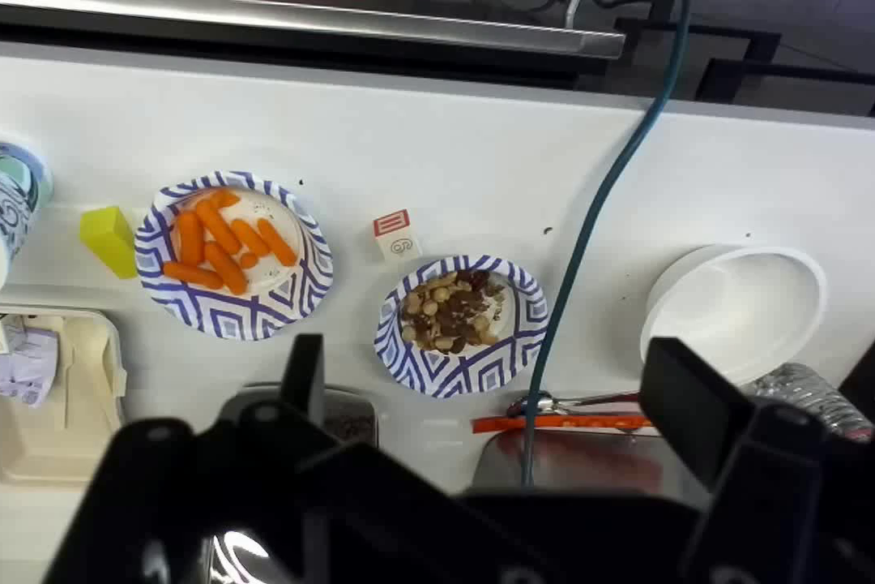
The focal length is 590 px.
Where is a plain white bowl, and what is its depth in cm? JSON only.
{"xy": [742, 313], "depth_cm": 55.0}
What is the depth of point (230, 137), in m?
0.44
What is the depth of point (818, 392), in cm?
56.6
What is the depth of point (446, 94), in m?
0.43
